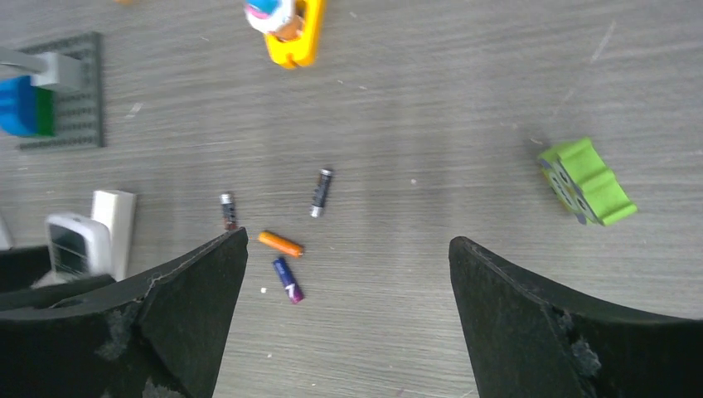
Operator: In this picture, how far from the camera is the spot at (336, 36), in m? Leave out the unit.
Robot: 0.313
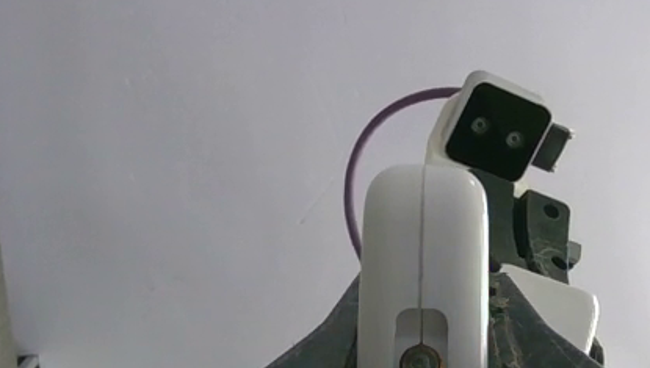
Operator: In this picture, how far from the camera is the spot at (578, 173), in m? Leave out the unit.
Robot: 0.850
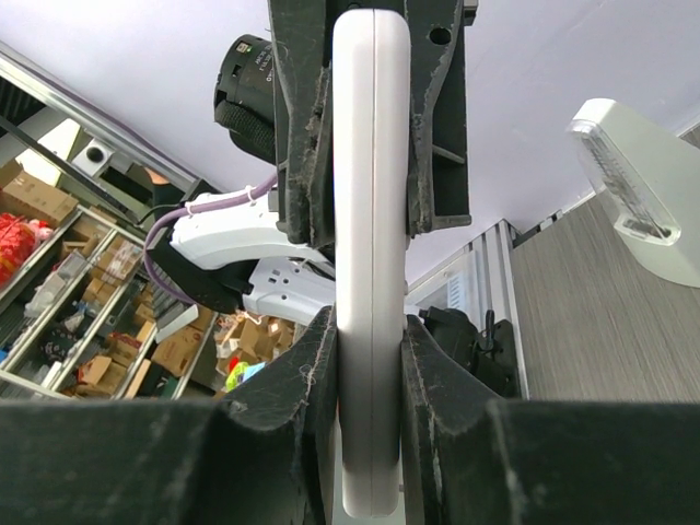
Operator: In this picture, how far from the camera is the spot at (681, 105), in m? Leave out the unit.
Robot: 0.606
